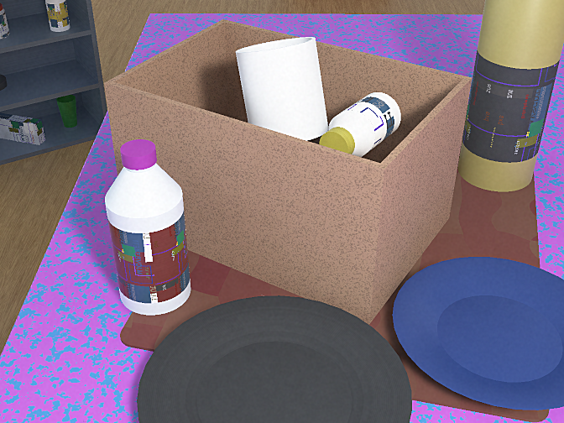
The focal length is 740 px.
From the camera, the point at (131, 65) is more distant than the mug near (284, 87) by 504 mm.
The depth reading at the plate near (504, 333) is 679 mm.
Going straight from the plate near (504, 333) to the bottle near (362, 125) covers 229 mm.
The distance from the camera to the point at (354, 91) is 807 mm.
